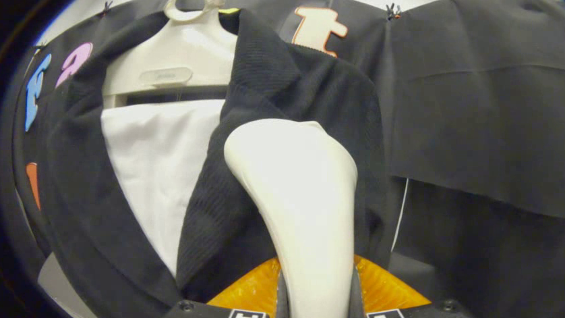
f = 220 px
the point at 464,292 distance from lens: 0.39 m
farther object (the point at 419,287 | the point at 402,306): the point at 419,287
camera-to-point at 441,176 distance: 0.50 m
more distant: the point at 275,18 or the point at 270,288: the point at 275,18
